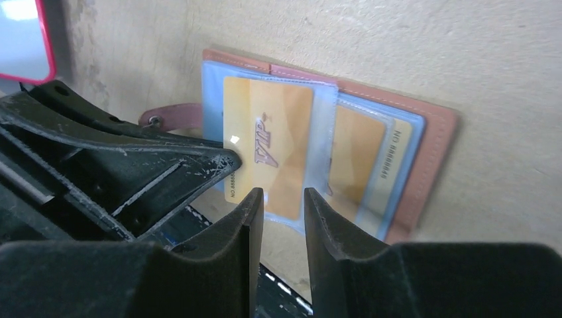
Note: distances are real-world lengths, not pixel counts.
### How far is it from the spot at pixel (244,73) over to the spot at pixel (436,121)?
~10.6 centimetres

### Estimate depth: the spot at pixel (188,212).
~27.9 centimetres

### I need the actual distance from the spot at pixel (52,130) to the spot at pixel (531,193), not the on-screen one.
~21.9 centimetres

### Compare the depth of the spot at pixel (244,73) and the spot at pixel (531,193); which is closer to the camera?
The spot at pixel (531,193)

